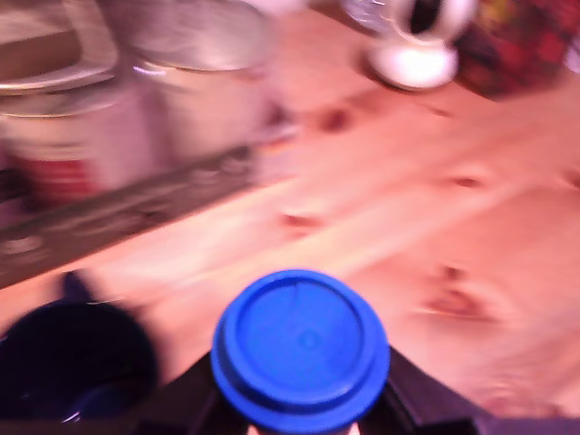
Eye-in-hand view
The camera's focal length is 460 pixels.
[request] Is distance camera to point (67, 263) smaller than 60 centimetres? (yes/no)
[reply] Yes
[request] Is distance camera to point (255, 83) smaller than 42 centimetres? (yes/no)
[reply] Yes
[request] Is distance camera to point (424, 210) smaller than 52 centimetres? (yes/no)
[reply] Yes
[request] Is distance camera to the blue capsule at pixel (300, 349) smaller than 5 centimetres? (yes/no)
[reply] No
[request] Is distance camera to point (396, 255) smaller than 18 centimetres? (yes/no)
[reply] No
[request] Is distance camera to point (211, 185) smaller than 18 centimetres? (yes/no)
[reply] No
